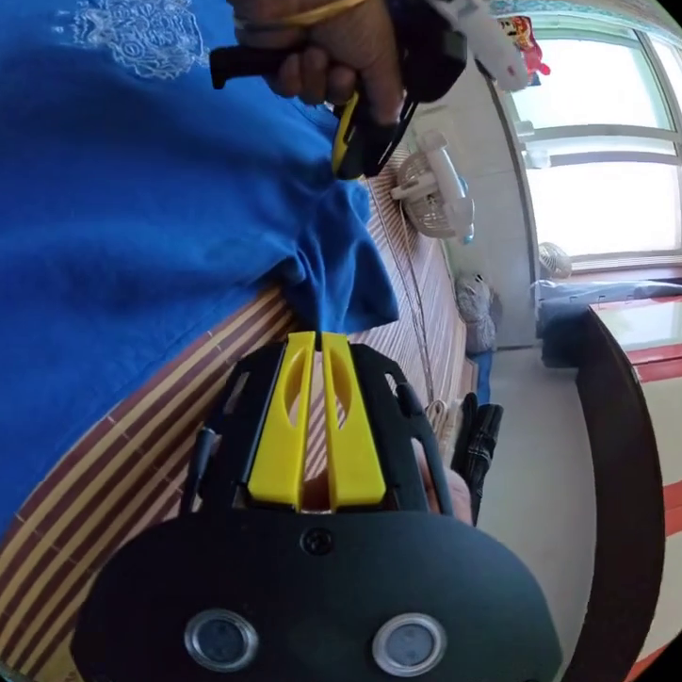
pixel (433, 123) distance to camera: 1.6 m
distance from pixel (546, 436) to pixel (437, 272): 1.7 m
3D distance between pixel (433, 123) and pixel (473, 339): 1.8 m
